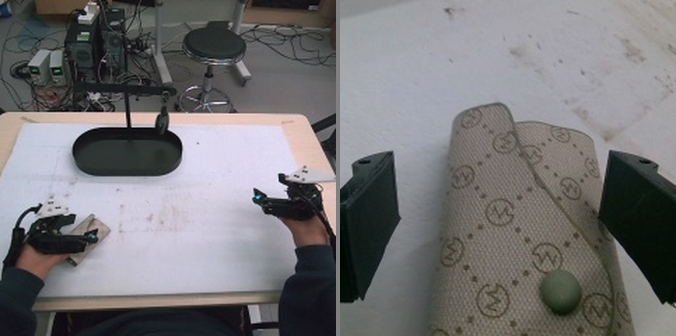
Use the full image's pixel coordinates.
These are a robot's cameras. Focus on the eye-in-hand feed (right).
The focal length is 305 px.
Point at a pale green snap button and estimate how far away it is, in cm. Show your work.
Pixel: (560, 291)
Opposite edges: (545, 276), (576, 307)
Size in pixels = √((576 - 545)² + (307 - 276)²) = 44 px
Physical size ≈ 1.3 cm
Distance from the camera = focal length · physical size / size in pixels = 305 · 1.3 / 44 = 9.0 cm
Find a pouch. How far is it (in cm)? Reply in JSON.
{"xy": [513, 224], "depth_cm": 10.0}
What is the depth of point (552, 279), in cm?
8.7
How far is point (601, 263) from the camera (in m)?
0.084
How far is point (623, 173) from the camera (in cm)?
8.7
